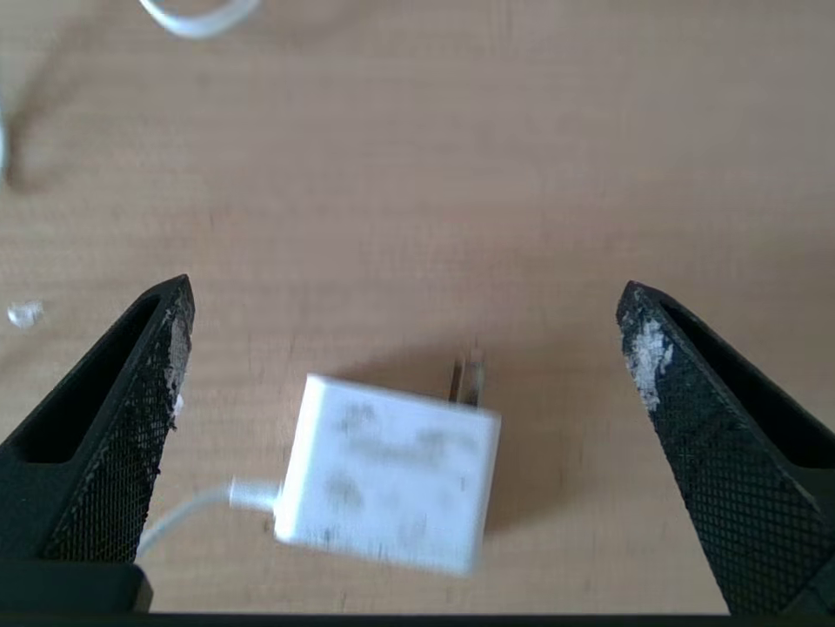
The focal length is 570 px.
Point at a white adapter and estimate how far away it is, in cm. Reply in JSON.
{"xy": [384, 495], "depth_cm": 14.1}
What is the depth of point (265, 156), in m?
0.185
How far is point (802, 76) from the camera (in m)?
0.207
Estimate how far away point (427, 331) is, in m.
0.181
